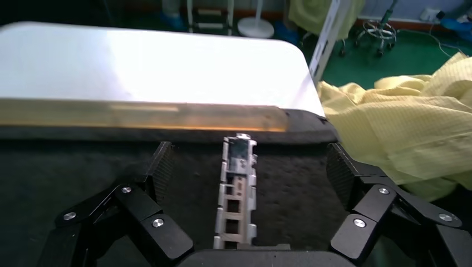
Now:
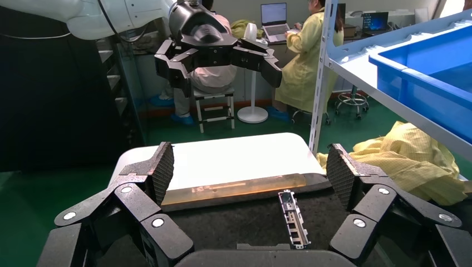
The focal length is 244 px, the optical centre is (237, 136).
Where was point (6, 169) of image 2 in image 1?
out of view
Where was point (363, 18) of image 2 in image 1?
out of view
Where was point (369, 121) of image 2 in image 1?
[391, 61]
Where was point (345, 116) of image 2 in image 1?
[363, 50]
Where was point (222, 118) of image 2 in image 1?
[217, 25]
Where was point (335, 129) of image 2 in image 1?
[349, 63]
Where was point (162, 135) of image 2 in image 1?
hidden
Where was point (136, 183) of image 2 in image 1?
on the gripper
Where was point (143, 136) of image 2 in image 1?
hidden
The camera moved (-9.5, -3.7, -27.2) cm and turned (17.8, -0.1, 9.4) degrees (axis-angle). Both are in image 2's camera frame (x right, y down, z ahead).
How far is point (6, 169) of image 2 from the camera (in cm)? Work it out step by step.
Same point in image 1: out of view, so can't triangulate
Depth ≈ 182.6 cm
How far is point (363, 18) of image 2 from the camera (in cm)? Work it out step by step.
Same point in image 1: out of view, so can't triangulate
Depth ≈ 211.2 cm
